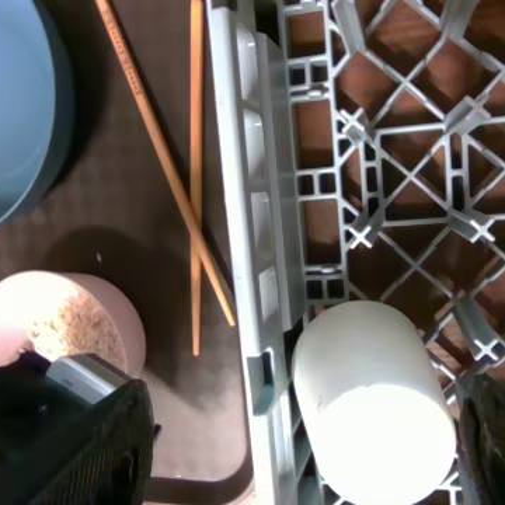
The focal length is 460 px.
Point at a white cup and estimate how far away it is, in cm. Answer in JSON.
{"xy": [371, 399], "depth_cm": 18.0}
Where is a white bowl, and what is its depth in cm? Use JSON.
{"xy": [31, 289], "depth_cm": 31.6}
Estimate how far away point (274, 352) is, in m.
0.238
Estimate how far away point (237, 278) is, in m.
0.212
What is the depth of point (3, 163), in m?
0.340
